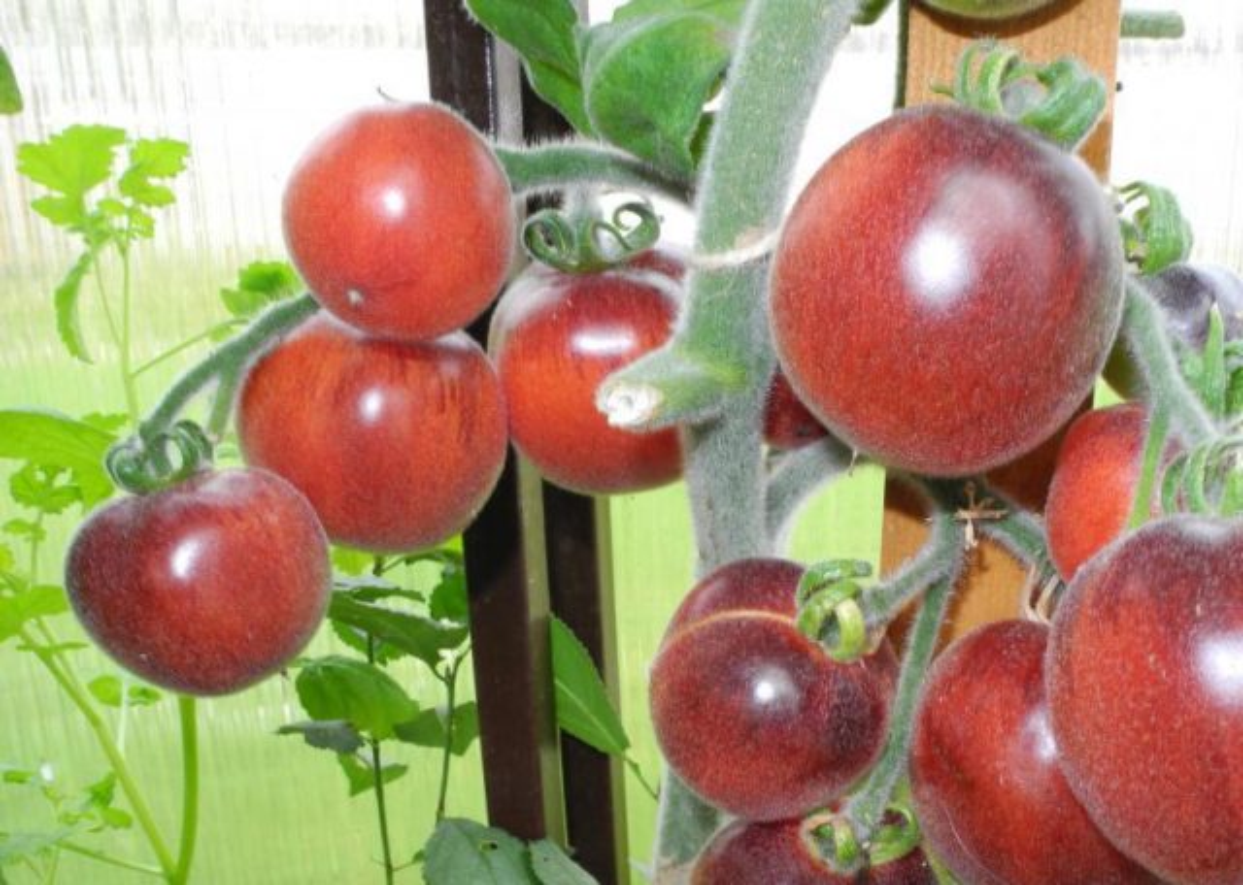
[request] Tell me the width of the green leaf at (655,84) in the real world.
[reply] 2.8 centimeters or so.
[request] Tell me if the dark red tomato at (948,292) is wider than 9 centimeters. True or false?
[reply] false
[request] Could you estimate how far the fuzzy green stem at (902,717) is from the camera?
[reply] 33.9 centimeters.
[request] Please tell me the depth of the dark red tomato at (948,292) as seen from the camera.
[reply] About 26.8 centimeters.
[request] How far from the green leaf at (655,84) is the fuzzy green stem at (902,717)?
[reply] Looks like 12.7 centimeters.
